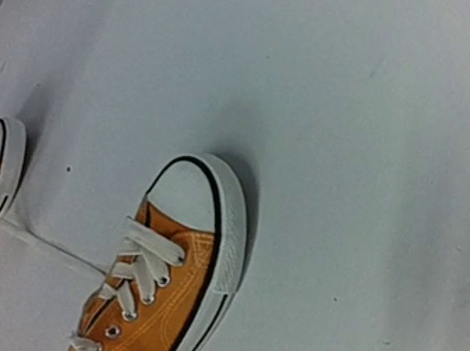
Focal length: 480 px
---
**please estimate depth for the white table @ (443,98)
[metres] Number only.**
0.277

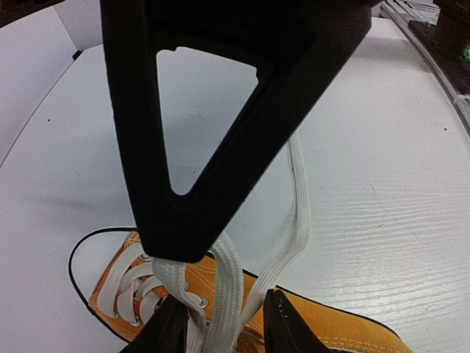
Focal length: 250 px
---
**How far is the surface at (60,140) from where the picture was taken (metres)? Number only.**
0.315

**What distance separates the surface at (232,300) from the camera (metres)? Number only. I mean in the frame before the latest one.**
0.315

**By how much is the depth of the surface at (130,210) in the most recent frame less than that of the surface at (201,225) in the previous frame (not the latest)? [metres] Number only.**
0.076

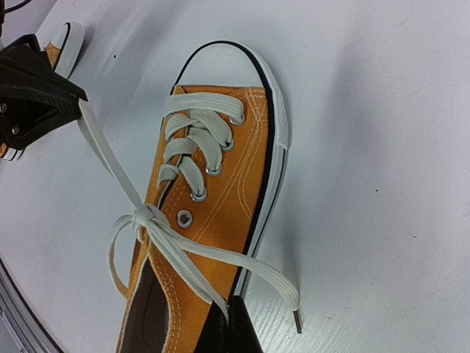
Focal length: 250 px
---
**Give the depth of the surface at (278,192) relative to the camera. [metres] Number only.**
0.170

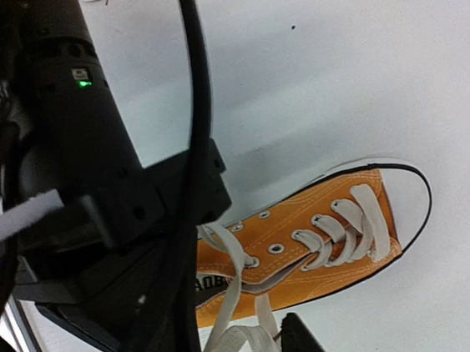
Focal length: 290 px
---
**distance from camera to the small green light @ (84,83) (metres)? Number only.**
0.084

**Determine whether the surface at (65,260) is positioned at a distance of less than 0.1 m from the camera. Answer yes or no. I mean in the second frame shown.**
No

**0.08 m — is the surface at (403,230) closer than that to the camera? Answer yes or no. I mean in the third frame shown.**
No

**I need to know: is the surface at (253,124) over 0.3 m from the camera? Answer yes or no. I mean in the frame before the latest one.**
No

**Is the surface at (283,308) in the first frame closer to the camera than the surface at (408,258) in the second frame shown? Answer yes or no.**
No

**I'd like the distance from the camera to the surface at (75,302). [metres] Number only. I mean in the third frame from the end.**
0.179

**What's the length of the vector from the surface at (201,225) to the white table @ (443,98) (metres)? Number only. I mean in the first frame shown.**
0.171

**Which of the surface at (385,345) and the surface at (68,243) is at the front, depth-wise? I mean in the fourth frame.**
surface at (68,243)

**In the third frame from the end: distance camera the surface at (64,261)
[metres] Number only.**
0.204

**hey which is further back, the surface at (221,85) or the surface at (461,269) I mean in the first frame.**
surface at (221,85)

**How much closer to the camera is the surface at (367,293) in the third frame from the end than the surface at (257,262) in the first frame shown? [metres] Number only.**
0.166

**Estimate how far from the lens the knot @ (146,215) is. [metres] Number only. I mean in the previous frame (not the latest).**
0.113

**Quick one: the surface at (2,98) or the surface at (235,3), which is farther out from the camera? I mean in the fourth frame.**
surface at (235,3)

